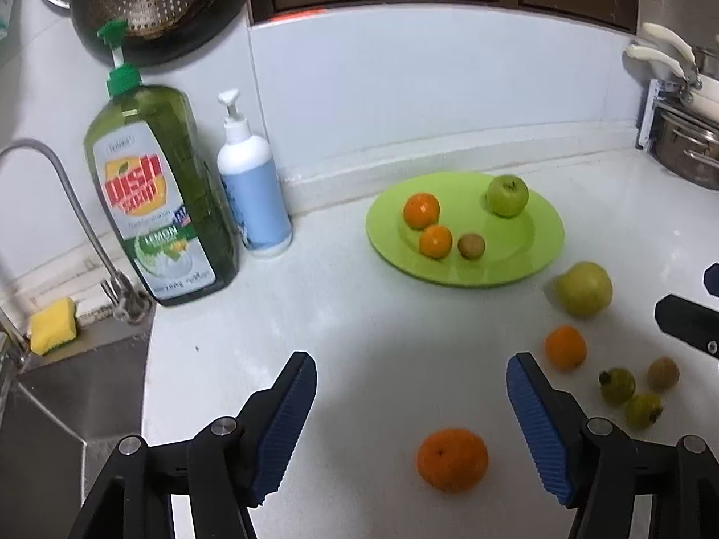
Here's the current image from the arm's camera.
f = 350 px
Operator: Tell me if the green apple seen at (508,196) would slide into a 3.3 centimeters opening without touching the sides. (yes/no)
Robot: no
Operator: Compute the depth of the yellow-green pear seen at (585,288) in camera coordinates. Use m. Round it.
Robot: 0.27 meters
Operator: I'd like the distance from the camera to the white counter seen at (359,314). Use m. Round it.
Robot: 0.31 meters
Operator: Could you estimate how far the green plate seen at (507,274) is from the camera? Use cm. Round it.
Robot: 32 centimeters
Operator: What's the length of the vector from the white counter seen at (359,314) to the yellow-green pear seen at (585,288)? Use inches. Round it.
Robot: 8 inches
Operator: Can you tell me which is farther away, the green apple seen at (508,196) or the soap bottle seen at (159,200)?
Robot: the green apple
